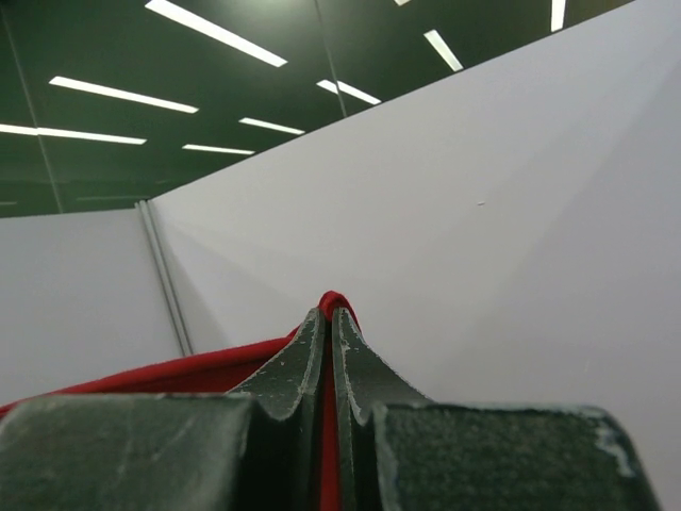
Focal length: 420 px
Camera distance of the spot at pixel (399, 336) in centimetres? Round it. Just the number. -> 86
Estimate depth: the spot at pixel (251, 251). In centimetres, please. Round it. Just the number. -> 98
From where this photo was taken, how far away is the spot at pixel (392, 151) in centimetres? Round it. Just the number. -> 80
What depth does the camera see the spot at pixel (663, 97) at in centimetres? Round it. Just the number. -> 61
Check whether the distance from the camera to the spot at pixel (226, 246) is below 60 cm. Yes or no? -> no
In the actual world, the spot at pixel (392, 151) is how far from the spot at pixel (399, 336) in centimetres? Round it. Just the number. -> 37
Tell me the distance from the camera to the spot at pixel (673, 367). In centimetres, please. Round it. Just the number. -> 65
